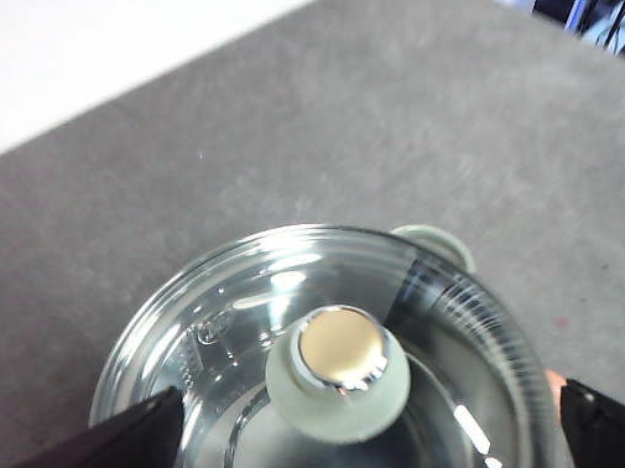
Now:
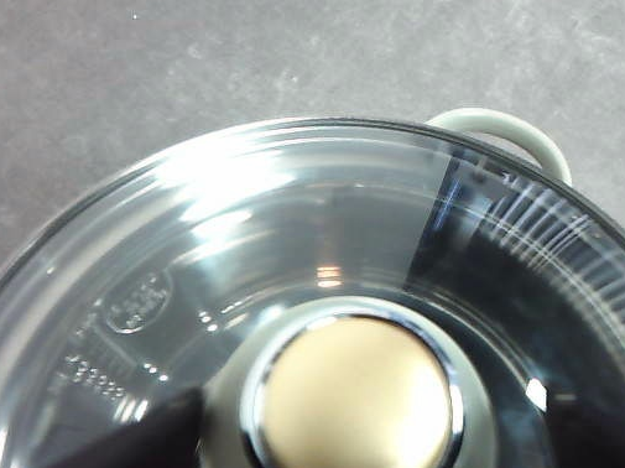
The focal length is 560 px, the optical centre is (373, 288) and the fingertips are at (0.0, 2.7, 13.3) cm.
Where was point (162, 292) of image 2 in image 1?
[227, 322]
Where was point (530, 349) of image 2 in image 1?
[455, 380]
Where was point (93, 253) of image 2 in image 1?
[205, 286]
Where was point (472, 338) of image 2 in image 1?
[422, 371]
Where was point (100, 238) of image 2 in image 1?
[210, 278]
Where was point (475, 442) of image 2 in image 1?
[395, 375]
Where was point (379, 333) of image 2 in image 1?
[357, 317]
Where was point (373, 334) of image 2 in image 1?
[352, 321]
